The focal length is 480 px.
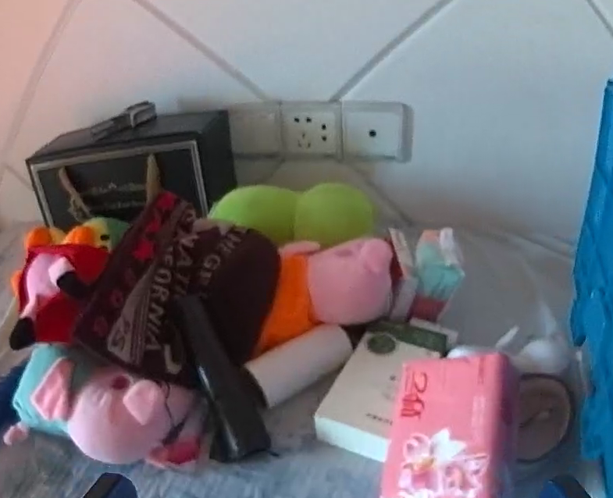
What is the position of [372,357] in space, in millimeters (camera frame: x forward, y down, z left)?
(414, 95, -59)

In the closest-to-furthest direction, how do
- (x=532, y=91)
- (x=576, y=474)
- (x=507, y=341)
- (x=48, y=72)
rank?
1. (x=576, y=474)
2. (x=507, y=341)
3. (x=532, y=91)
4. (x=48, y=72)

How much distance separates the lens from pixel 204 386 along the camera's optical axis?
1.264ft

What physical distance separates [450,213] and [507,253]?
107mm

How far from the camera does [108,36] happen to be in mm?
620

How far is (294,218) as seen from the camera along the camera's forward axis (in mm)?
544

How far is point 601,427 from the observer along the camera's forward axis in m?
0.247

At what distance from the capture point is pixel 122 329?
0.375m

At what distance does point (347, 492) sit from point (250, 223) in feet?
0.991

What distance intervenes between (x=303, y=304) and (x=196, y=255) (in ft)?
0.364

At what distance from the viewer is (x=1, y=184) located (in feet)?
2.622

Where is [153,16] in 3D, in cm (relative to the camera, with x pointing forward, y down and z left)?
(59.5, -33.2, 21.3)

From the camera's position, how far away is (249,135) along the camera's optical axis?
65.1 cm

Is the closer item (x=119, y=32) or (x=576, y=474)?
(x=576, y=474)

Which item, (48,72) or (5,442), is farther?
(48,72)

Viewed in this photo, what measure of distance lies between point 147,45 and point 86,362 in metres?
0.454

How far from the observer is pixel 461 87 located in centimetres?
57.6

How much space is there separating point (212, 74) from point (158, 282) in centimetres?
33.5

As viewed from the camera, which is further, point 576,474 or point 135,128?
point 135,128

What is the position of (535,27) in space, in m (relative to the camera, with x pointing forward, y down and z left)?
(0.510, -0.290, -0.274)

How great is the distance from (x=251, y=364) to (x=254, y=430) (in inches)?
2.55

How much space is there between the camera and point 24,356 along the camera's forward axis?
1.586ft

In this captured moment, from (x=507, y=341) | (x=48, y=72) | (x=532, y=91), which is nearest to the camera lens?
(x=507, y=341)
